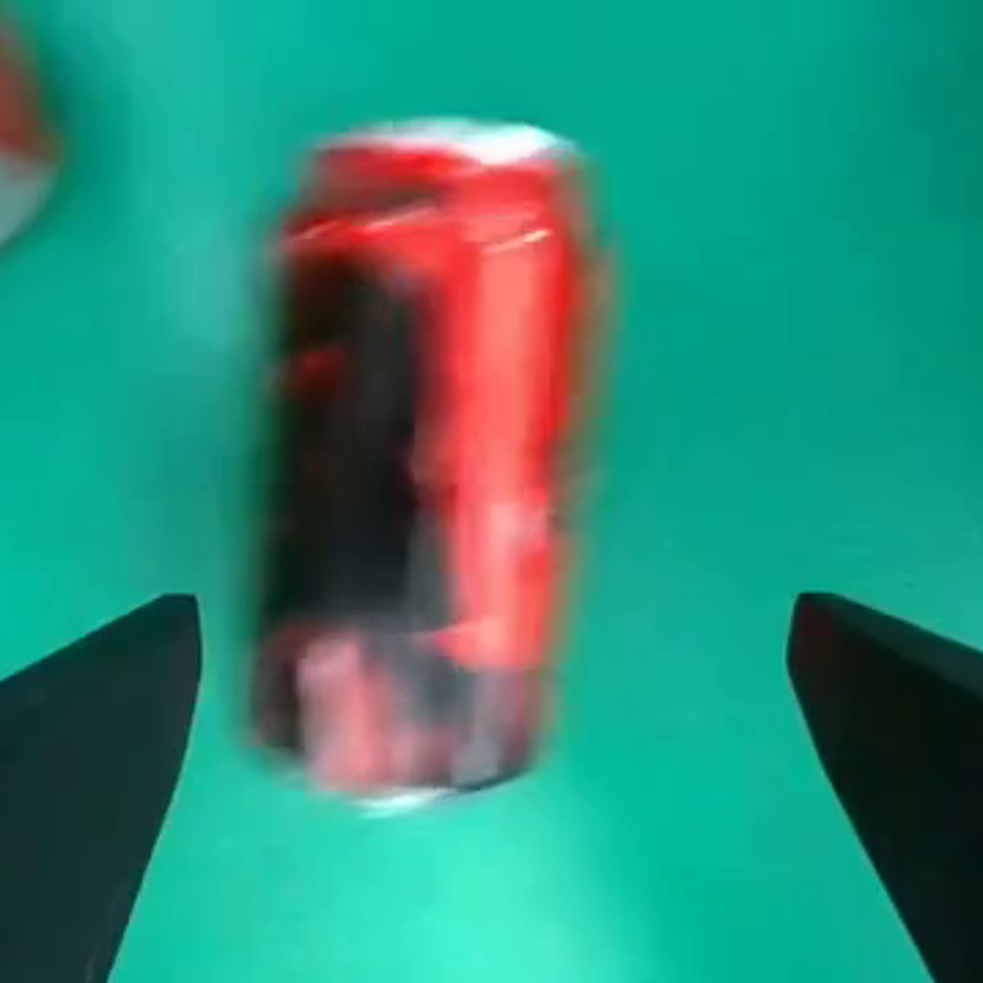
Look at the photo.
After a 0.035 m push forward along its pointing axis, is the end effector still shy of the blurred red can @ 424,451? Yep
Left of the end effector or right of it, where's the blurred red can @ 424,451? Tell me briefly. Left for the blurred red can @ 424,451.
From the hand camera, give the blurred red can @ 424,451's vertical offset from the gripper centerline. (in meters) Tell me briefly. Looks like 0.009 m up.
